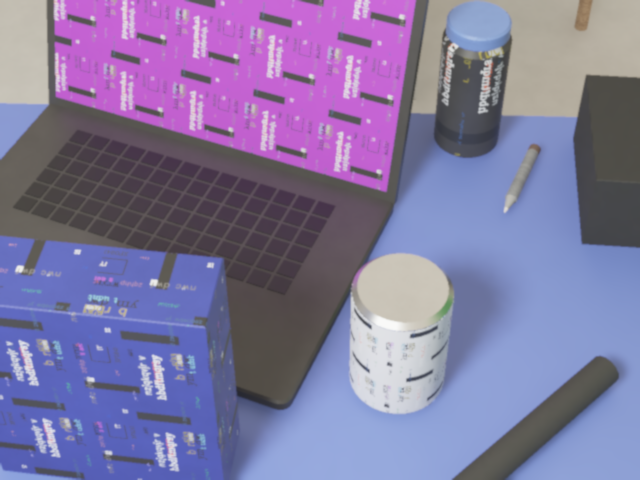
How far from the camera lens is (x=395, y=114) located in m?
1.01

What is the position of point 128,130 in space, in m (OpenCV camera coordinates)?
(-0.181, -0.103, 1.117)

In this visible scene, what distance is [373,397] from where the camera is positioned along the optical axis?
0.90m

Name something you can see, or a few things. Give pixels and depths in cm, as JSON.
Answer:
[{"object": "can", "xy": [399, 332], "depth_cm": 83.3}, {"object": "marker", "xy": [521, 175], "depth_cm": 107.4}]

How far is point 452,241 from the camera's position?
1034 mm

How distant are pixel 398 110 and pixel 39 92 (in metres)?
1.58

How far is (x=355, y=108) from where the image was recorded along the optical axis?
3.345ft

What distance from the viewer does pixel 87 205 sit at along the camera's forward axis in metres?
1.05

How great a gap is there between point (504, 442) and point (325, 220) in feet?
0.89

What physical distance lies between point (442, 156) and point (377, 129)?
0.362ft

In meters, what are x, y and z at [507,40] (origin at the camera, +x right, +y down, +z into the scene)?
(0.161, -0.172, 1.019)

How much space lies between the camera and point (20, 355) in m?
0.77

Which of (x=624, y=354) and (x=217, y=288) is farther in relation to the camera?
(x=624, y=354)

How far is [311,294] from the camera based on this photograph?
97.8cm

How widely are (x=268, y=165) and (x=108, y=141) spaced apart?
0.506ft

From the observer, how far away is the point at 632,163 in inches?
38.84

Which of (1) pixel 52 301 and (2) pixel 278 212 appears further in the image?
(2) pixel 278 212

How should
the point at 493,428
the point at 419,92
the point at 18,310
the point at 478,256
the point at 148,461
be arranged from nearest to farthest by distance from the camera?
the point at 18,310 < the point at 148,461 < the point at 493,428 < the point at 478,256 < the point at 419,92
